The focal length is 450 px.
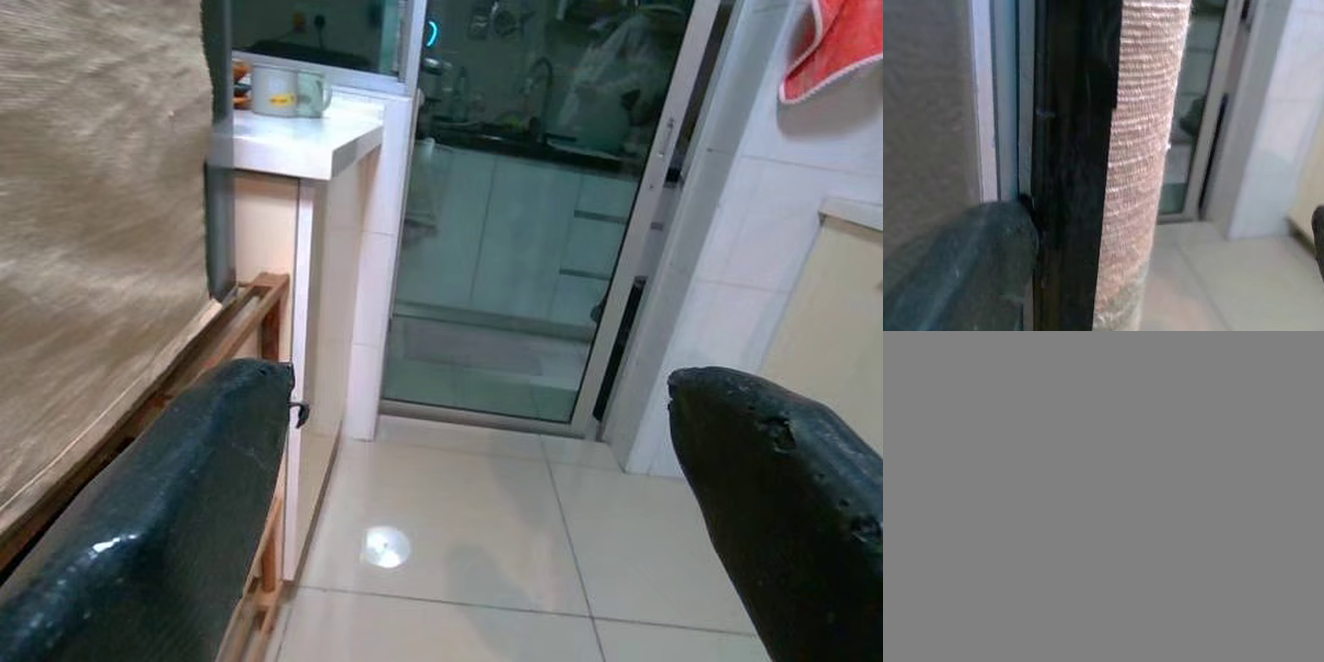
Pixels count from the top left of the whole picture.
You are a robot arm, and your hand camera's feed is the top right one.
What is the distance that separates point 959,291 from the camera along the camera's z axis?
6.5 centimetres

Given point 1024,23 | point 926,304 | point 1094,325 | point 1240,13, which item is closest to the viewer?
point 926,304

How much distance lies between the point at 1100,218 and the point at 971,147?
0.101 feet

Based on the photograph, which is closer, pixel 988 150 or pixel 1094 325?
pixel 988 150

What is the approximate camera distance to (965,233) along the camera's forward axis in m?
0.078

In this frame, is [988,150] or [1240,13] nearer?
[988,150]

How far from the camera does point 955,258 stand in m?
0.070

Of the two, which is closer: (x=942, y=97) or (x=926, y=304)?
(x=926, y=304)

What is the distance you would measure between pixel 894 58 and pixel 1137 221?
0.061 m

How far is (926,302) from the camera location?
0.205 ft

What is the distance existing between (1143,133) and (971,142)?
35mm

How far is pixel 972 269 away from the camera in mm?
69

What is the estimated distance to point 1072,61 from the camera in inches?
3.22

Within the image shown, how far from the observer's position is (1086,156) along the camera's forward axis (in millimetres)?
92

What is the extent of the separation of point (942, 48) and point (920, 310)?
0.048 meters

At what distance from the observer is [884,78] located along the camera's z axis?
0.280 feet

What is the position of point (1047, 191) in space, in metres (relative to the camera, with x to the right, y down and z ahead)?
(-0.012, 0.006, 0.096)

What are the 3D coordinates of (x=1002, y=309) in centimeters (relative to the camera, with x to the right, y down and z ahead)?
(-1.8, 2.6, 8.3)

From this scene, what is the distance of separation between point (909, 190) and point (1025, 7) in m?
0.047

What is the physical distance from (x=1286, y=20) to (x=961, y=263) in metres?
1.287

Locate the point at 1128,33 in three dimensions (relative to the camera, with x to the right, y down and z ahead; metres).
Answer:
(0.005, -0.024, 0.082)

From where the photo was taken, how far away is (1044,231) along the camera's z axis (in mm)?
101

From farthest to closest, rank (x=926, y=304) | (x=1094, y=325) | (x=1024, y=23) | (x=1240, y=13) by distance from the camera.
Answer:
(x=1240, y=13)
(x=1094, y=325)
(x=1024, y=23)
(x=926, y=304)
